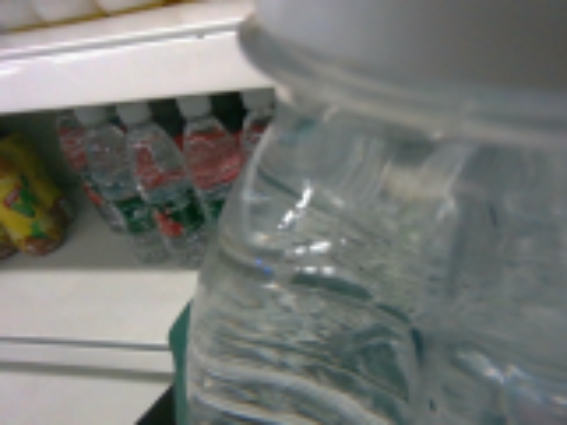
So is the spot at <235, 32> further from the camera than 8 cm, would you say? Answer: yes
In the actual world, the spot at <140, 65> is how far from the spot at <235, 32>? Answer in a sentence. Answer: The distance of the spot at <140, 65> from the spot at <235, 32> is about 5.7 cm.
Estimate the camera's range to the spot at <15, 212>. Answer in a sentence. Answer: Looking through the camera, the spot at <15, 212> is about 51.5 cm away.
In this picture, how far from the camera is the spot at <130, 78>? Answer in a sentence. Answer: Relative to the camera, the spot at <130, 78> sits at a depth of 19.6 cm.
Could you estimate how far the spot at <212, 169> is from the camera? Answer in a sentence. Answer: The spot at <212, 169> is at a depth of 38.0 cm.
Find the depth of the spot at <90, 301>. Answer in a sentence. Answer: From the lens, the spot at <90, 301> is about 47.4 cm away.
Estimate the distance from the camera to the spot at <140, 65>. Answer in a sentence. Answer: The range from the camera to the spot at <140, 65> is 19.1 cm.
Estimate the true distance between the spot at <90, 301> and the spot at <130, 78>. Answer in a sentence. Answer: The direct distance between the spot at <90, 301> and the spot at <130, 78> works out to 38.0 cm.
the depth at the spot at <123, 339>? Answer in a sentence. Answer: The estimated depth of the spot at <123, 339> from the camera is 41.6 cm.
